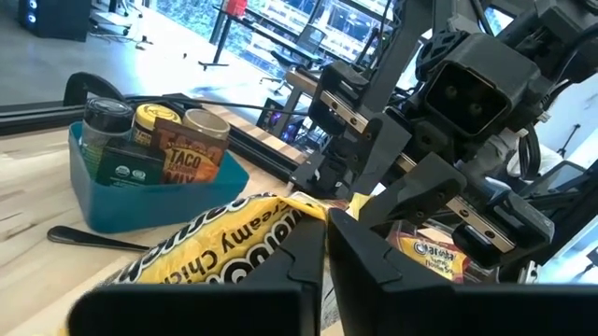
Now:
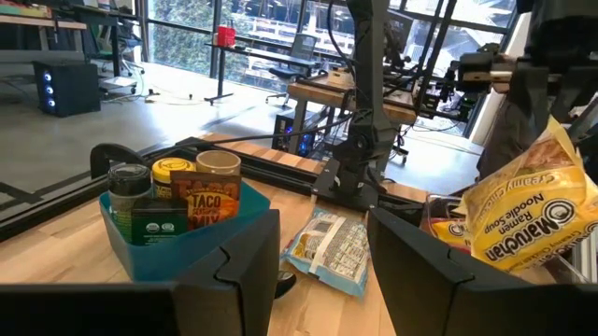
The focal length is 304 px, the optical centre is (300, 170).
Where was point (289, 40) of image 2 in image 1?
[297, 29]
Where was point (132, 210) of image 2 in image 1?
[104, 147]
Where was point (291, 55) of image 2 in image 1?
[296, 43]
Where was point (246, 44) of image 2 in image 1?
[254, 19]
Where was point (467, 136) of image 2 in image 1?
hidden
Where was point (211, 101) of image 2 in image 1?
[205, 66]
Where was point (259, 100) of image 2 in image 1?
[253, 79]
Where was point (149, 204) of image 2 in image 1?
[125, 146]
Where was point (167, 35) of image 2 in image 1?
out of view
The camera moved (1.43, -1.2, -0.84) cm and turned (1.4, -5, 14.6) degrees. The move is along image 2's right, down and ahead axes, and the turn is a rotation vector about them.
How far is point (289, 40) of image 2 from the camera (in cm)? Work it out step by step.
In image 1: (297, 29)
Lens distortion: small
Without the rotation = (297, 29) rotated by (-1.4, 5, -14.6) degrees = (289, 40)
Shift in x = 289 − 289 = 0 px, too small to triangulate
Depth ≈ 449.5 cm
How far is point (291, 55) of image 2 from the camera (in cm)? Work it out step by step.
In image 1: (296, 43)
Lens distortion: small
Without the rotation = (296, 43) rotated by (-1.4, 5, -14.6) degrees = (292, 53)
Shift in y = 53 − 55 = -2 px, too small to triangulate
Depth ≈ 445.8 cm
